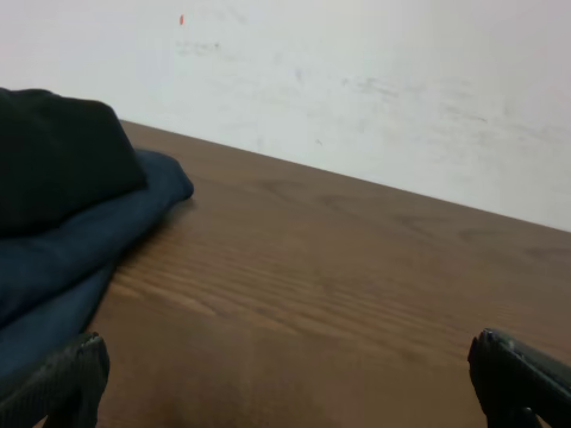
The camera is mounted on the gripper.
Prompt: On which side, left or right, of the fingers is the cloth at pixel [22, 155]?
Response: left

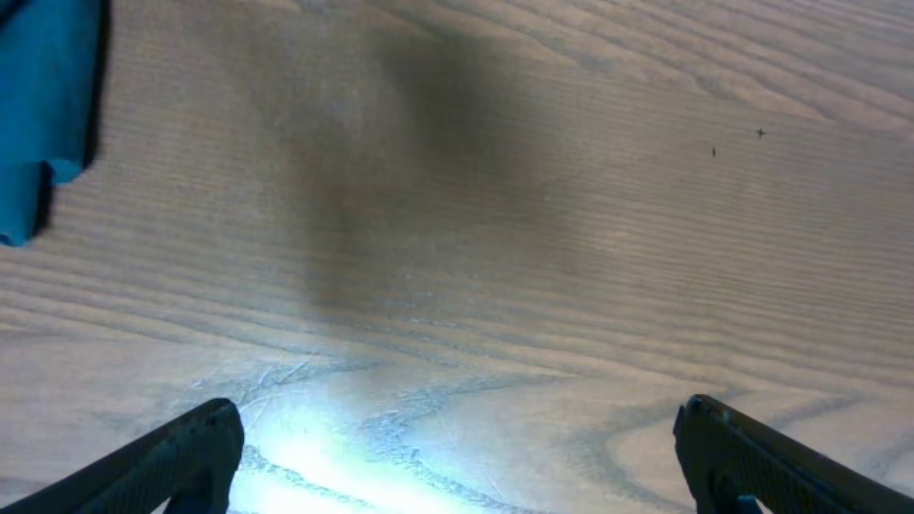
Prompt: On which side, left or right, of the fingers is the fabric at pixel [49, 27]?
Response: left

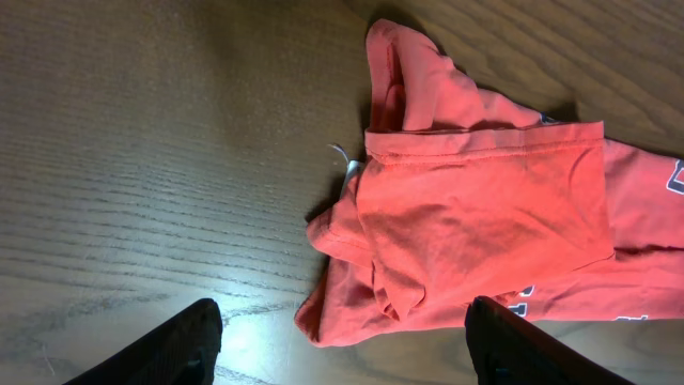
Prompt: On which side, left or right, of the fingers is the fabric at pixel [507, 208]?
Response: right

